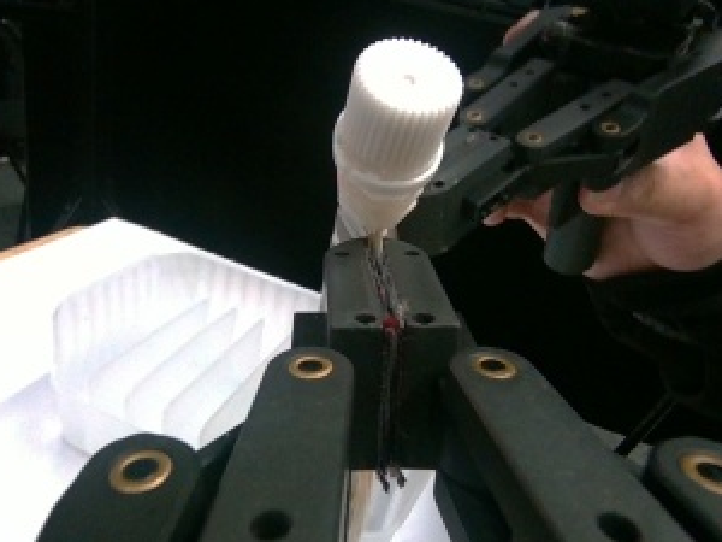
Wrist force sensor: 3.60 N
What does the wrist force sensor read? The wrist force sensor reads 3.60 N.
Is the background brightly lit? No, the background is mostly dark.
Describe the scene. A black gripper with brass-coloured rings at its joints reaches in from the bottom, with a white ribbed object at its tip. A translucent white tray with dividers sits on a white surface to the left. On the right, a person's hand holds another black gripper against a dark background.
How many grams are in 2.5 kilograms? There are 2,500 grams in 2.5 kilograms.
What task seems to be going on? Gripping a white ribbed-top object
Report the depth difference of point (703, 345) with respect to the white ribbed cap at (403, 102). Approx. 18 centimetres.
